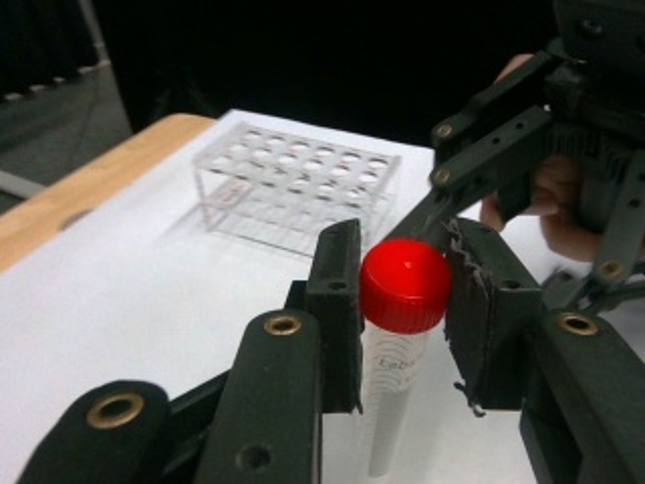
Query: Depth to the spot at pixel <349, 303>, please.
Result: Maybe 77mm.
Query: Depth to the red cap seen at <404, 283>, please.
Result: Maybe 96mm.
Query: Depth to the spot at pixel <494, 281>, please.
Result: Maybe 75mm.
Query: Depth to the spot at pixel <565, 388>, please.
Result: Maybe 58mm.
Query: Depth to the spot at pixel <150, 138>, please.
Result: Maybe 587mm.
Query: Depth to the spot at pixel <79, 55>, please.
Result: Maybe 2306mm.
